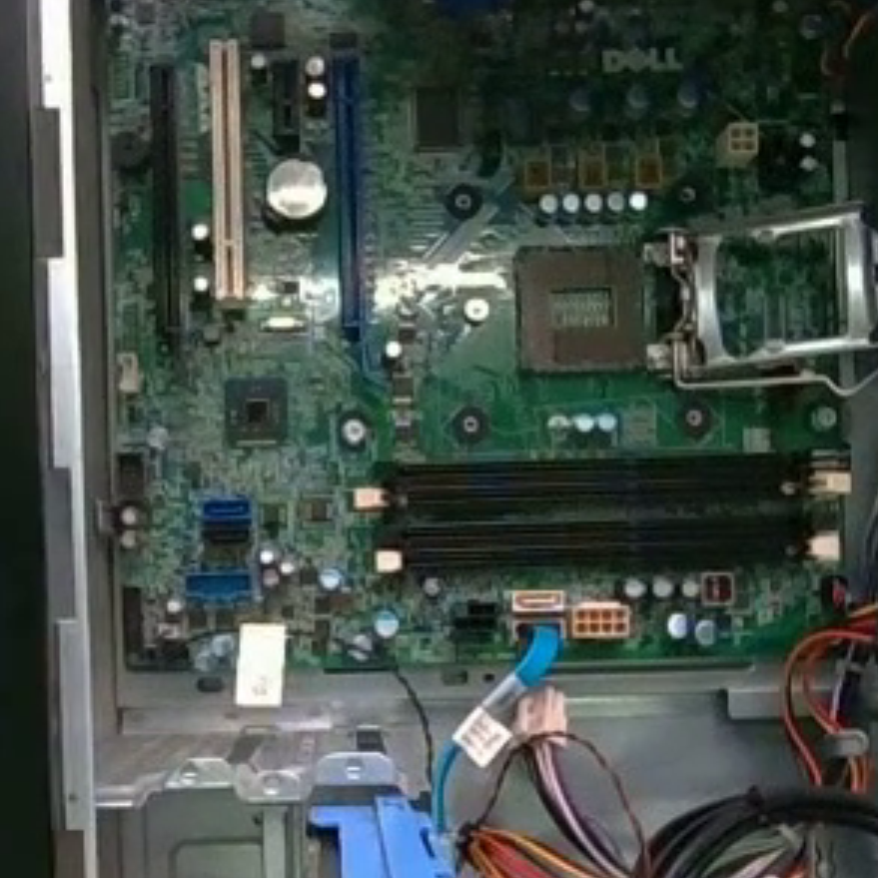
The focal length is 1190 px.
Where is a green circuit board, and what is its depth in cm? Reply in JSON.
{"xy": [492, 163], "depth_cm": 39.6}
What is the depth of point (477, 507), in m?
0.395
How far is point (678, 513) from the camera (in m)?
0.395
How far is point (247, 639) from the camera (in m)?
0.345
